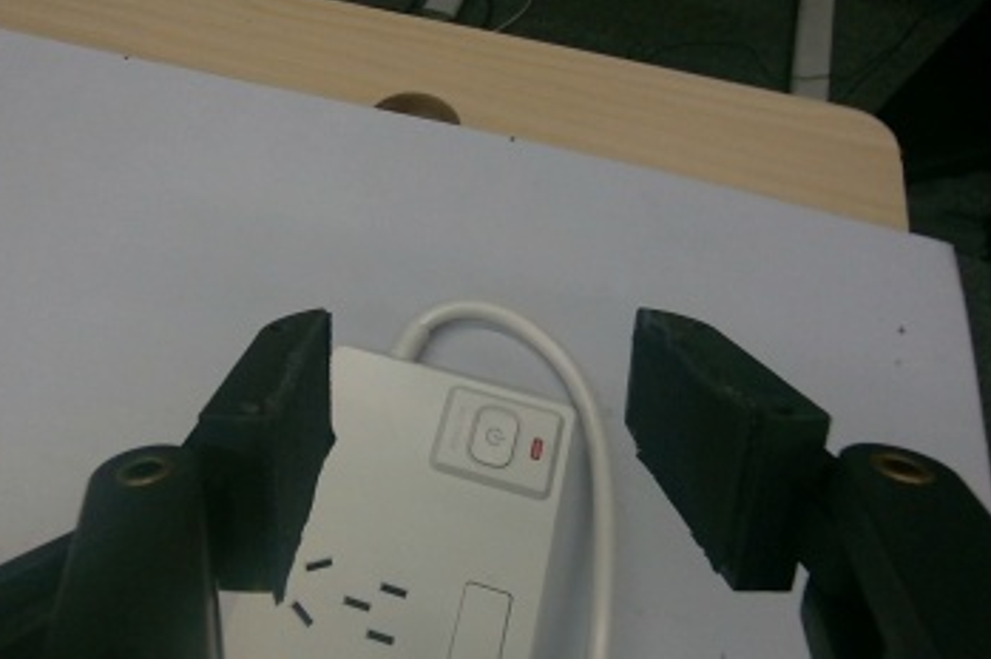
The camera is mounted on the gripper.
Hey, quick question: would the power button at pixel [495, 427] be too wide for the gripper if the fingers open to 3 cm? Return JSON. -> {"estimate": false}
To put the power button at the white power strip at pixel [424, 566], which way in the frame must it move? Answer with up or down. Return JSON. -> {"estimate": "down"}
